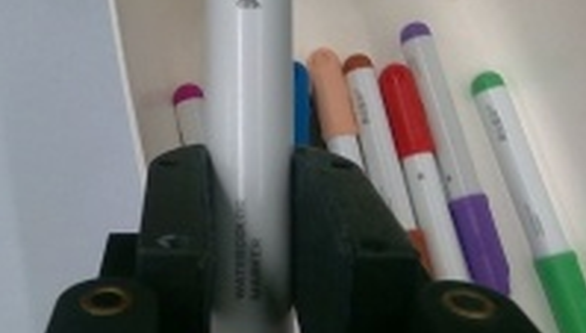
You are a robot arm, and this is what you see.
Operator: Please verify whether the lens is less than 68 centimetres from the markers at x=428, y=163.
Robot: yes
